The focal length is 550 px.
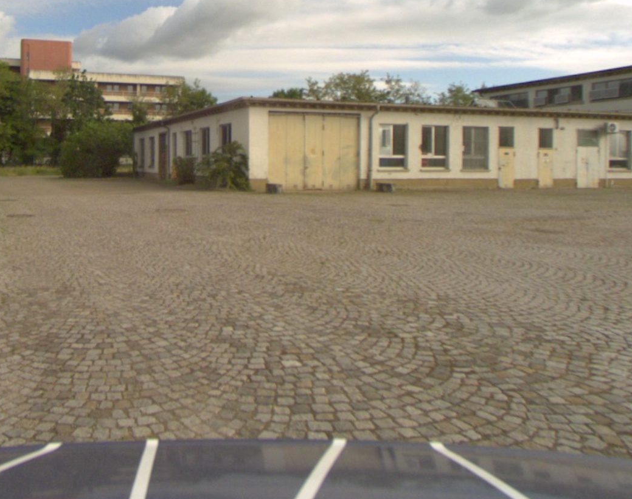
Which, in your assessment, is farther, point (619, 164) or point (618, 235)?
point (619, 164)

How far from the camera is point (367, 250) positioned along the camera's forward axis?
1050 cm

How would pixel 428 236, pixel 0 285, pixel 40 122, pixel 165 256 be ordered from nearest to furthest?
1. pixel 0 285
2. pixel 165 256
3. pixel 428 236
4. pixel 40 122

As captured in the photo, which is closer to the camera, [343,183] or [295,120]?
[295,120]

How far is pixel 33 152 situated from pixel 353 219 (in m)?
57.6

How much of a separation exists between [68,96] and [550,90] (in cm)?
5309

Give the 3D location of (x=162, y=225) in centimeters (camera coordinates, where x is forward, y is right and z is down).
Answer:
(1331, -380, -51)

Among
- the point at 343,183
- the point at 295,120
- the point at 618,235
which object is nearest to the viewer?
the point at 618,235

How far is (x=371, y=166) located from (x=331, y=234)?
1656 centimetres

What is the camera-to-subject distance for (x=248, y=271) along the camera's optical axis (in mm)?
8330

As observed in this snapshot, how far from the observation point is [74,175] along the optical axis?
39.1 meters

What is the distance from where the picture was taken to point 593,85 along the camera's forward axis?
136 feet

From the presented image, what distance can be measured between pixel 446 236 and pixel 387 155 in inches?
656

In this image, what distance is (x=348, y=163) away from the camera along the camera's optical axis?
27.8 m

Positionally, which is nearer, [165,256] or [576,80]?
[165,256]

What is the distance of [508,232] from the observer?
1383 cm

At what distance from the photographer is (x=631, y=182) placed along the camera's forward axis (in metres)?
37.1

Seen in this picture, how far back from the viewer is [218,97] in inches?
2918

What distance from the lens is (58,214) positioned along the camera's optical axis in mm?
15028

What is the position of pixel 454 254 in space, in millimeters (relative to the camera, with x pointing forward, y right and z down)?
(10282, 2089, 35)

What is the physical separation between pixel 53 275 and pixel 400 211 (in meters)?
13.2

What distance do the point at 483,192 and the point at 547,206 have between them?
21.3 ft

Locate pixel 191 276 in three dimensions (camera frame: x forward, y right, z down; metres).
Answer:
(7.84, -1.79, 0.42)
